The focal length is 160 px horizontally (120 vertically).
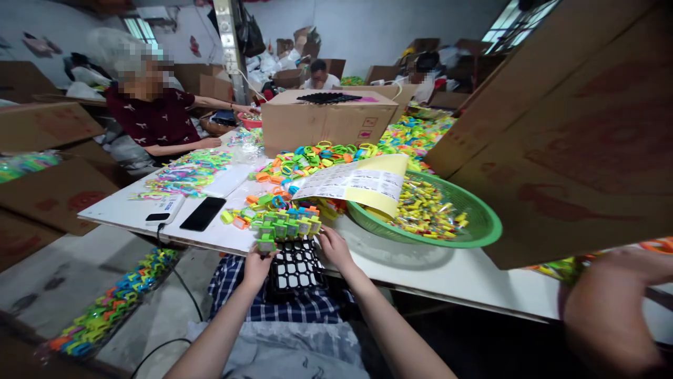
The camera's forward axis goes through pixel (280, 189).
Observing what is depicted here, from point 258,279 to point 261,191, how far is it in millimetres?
374

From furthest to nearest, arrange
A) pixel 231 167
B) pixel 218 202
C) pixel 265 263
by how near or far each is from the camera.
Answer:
pixel 231 167 → pixel 218 202 → pixel 265 263

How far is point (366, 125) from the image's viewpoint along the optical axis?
2.170 ft

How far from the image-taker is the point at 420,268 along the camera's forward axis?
408 millimetres

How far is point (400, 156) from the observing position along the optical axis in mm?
561

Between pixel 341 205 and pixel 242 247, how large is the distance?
34.8 cm

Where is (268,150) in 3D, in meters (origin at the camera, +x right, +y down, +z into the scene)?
(-0.058, -0.257, 0.816)

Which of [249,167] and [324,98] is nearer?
[324,98]

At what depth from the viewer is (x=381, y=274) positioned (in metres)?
0.39

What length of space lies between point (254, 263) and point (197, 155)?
0.69 meters

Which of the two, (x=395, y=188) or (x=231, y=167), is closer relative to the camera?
(x=395, y=188)

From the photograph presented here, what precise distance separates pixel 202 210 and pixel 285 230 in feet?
1.06

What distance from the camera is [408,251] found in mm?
454

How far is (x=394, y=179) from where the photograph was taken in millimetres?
481

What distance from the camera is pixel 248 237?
1.535ft

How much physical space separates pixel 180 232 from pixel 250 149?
0.54 metres

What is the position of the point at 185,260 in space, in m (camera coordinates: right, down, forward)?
(-0.556, 0.550, 0.959)

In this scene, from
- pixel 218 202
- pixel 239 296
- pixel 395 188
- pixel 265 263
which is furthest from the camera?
pixel 218 202

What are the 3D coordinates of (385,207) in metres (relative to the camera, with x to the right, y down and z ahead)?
(0.277, 0.062, 0.432)

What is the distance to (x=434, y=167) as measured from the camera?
0.74 m

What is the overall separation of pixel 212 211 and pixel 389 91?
1.49 metres

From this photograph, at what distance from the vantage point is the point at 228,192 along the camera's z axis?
2.045ft

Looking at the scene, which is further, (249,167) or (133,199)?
(249,167)
